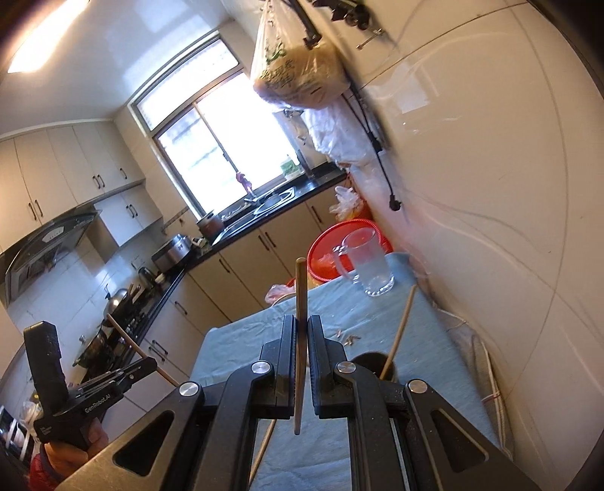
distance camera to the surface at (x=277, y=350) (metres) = 0.09
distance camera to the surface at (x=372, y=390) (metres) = 0.06
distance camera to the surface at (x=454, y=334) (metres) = 0.47
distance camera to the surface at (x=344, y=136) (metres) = 0.61
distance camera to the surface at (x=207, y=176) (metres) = 2.03
